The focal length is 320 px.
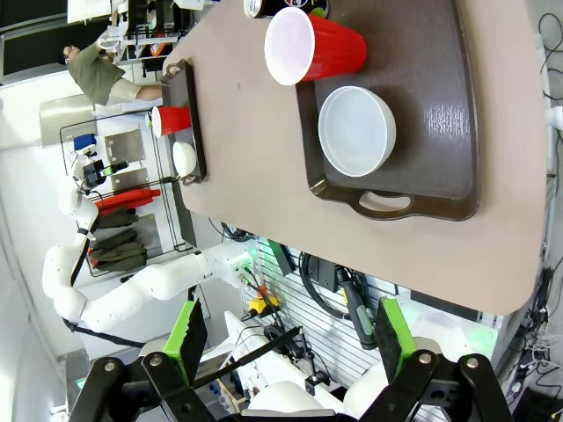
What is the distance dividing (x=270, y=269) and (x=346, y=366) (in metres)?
0.411

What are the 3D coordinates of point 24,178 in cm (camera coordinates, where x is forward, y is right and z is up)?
(308.2, -333.7, 50.9)

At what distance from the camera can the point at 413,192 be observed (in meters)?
0.390

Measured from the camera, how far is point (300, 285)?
96.4cm

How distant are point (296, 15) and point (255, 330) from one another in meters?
1.179

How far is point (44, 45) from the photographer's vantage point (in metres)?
2.794

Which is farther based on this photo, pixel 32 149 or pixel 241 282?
pixel 32 149

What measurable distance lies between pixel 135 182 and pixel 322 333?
391.3 cm

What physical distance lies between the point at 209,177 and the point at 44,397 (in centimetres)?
364.1

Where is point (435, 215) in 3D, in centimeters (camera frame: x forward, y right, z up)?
(34.3, 17.3, 0.2)

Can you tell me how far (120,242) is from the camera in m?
3.971

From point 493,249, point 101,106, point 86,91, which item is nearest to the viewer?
point 493,249

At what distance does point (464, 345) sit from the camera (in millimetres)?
504

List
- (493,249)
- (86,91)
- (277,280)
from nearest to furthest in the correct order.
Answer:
(493,249), (277,280), (86,91)

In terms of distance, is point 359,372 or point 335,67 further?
point 359,372

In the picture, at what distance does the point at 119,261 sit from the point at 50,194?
130.5 cm

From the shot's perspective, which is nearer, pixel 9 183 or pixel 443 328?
pixel 443 328

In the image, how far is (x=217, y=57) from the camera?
70.9 centimetres

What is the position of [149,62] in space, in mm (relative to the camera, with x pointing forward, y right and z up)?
(3158, -1566, 1789)

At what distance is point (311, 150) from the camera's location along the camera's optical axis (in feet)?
1.654

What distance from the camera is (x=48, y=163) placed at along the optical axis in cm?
325.6

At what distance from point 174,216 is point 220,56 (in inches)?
162.16

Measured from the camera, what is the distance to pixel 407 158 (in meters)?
0.383
